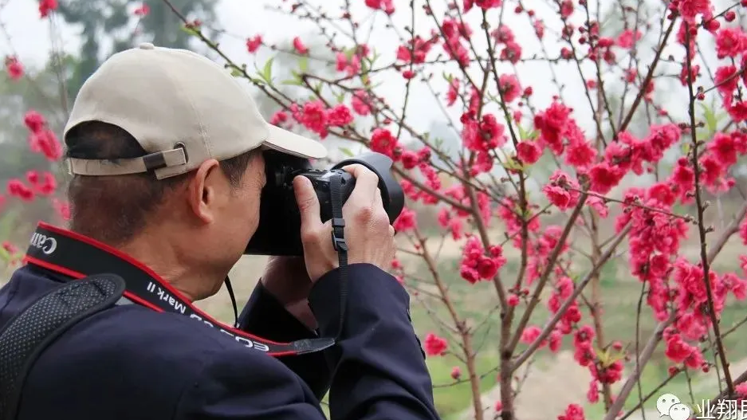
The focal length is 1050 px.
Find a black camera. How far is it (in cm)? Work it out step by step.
Location: (286, 207)
Endpoints: (245, 249), (390, 167)
Apparent span = √((390 - 245)² + (249 - 167)²) = 167 px
Actual span ≈ 18.3 cm
Depth = focal length × actual span / apparent span = 1050 × 18.3 / 167 = 115.1 cm
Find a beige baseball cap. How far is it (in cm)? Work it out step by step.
Location: (176, 112)
Endpoints: (76, 100), (324, 146)
Apparent span = √((324 - 76)² + (146 - 100)²) = 252 px
Actual span ≈ 24.4 cm
Depth = focal length × actual span / apparent span = 1050 × 24.4 / 252 = 101.7 cm
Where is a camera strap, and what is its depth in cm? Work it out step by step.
Location: (147, 284)
Endpoints: (31, 242), (330, 346)
Apparent span = √((330 - 31)² + (346 - 242)²) = 317 px
Actual span ≈ 29.6 cm
Depth = focal length × actual span / apparent span = 1050 × 29.6 / 317 = 98.0 cm
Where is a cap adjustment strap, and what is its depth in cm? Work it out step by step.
Location: (127, 164)
Endpoints: (68, 170), (187, 158)
Apparent span = √((187 - 68)² + (170 - 158)²) = 120 px
Actual span ≈ 11.2 cm
Depth = focal length × actual span / apparent span = 1050 × 11.2 / 120 = 98.0 cm
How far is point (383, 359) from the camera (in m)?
1.008
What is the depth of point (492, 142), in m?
1.712
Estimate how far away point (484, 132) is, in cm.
171.0
